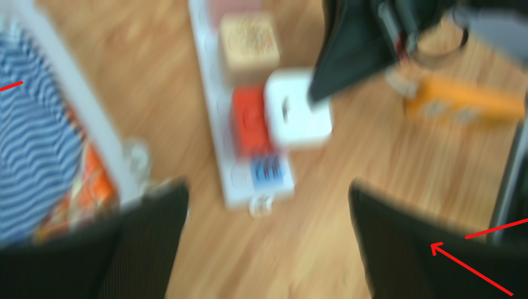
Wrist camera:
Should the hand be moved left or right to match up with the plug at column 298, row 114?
right

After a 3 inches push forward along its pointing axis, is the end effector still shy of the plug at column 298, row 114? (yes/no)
yes

